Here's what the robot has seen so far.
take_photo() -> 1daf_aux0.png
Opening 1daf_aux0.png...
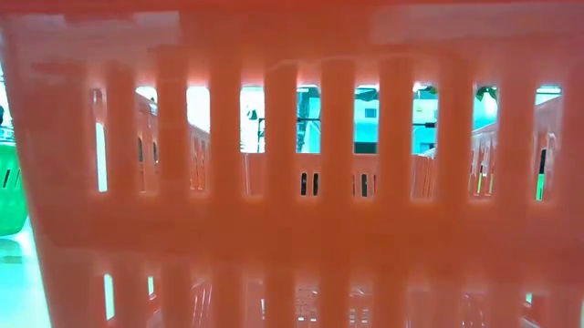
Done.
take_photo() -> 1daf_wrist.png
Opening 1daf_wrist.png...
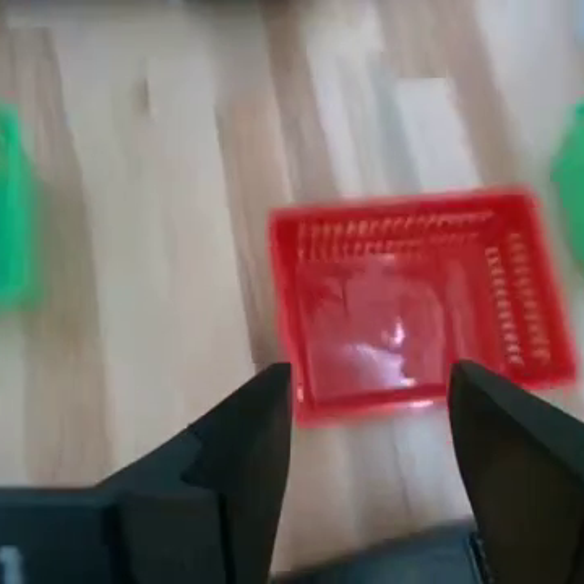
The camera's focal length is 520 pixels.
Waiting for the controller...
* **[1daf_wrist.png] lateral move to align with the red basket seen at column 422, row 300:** 5.8 cm to the right
